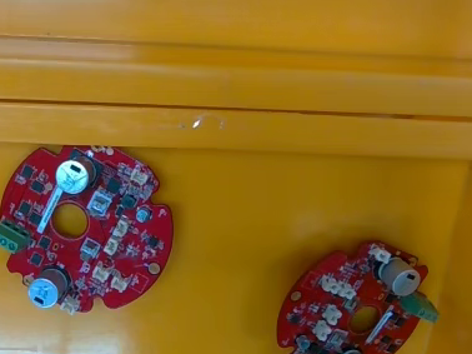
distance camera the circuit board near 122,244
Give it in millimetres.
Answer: 254
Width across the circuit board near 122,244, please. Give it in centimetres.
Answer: 9.2
